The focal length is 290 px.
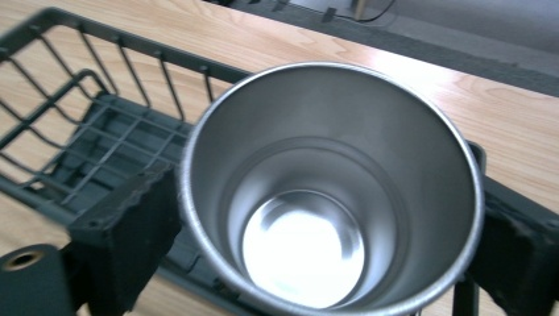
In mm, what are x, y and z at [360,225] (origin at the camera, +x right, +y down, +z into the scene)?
(35, 29, 123)

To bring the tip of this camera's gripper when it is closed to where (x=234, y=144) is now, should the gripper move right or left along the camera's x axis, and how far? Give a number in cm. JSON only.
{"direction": "left", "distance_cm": 2.5}

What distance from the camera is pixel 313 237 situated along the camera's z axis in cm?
12.5

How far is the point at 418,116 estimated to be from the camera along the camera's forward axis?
92mm

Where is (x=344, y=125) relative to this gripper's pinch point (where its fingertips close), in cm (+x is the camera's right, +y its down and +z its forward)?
(1.7, -1.9, 0.0)

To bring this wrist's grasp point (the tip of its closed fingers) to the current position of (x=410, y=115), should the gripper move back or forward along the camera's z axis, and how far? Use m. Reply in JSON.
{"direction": "back", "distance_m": 0.018}

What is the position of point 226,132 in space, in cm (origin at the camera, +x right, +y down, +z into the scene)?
(-1.6, -0.8, 8.8)

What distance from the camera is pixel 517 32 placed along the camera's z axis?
137.3 centimetres

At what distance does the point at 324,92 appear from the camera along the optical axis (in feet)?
0.35

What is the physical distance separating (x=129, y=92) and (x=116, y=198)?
0.23 m

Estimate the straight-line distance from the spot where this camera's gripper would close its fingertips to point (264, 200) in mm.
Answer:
26

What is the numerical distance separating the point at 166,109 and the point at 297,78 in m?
0.19

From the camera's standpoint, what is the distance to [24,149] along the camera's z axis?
0.23 metres

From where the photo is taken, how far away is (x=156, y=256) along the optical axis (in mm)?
77

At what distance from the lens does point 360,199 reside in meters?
0.12

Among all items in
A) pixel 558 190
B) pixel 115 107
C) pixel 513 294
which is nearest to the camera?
pixel 513 294

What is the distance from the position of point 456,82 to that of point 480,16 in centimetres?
155.8

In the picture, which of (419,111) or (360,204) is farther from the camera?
(360,204)

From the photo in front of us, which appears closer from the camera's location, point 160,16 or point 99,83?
point 99,83

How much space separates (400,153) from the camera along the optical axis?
0.336 feet

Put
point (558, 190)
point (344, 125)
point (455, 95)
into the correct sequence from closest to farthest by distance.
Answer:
point (344, 125) < point (558, 190) < point (455, 95)

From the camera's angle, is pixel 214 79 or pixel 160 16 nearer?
pixel 214 79

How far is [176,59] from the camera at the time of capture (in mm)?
146

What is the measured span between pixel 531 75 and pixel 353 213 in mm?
1573

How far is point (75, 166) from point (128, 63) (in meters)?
0.08

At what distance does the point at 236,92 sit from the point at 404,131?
58 millimetres

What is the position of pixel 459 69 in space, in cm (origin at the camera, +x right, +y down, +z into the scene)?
(78.1, -38.4, 123.2)
